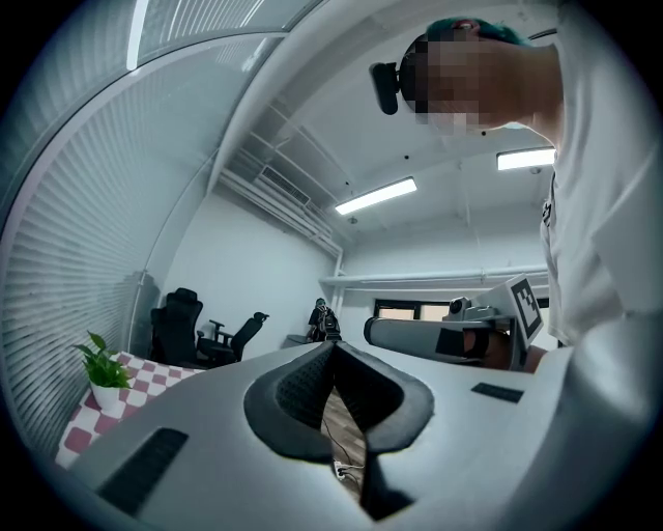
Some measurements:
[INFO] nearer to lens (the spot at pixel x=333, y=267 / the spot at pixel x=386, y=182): The spot at pixel x=386, y=182.
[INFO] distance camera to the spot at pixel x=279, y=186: 2.24 m.
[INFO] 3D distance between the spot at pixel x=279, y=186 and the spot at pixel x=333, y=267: 2.57 m.
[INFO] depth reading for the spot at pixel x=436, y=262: 2.58 m.
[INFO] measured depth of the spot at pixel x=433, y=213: 2.70 m.
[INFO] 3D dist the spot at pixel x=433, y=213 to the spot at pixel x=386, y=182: 1.28 m.
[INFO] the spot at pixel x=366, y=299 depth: 3.52 m.
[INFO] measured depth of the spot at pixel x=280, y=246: 3.11 m.
